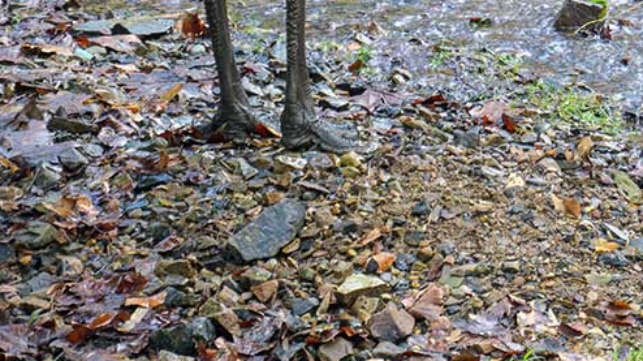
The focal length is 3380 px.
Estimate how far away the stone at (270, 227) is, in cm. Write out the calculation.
Edge pixels: (234, 261), (305, 204)
Actual size ≈ 25.5 cm
Size in pixels = √((305 − 234)² + (261 − 204)²) = 91 px
Distance from the camera = focal length × actual size ÷ size in pixels = 3380 × 25.5 ÷ 91 = 947.1 cm
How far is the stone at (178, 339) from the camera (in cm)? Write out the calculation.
Edge pixels: (149, 347), (216, 328)
Actual size ≈ 17.5 cm
Size in pixels = √((216 − 149)² + (347 − 328)²) = 70 px
Distance from the camera = focal length × actual size ÷ size in pixels = 3380 × 17.5 ÷ 70 = 845.0 cm
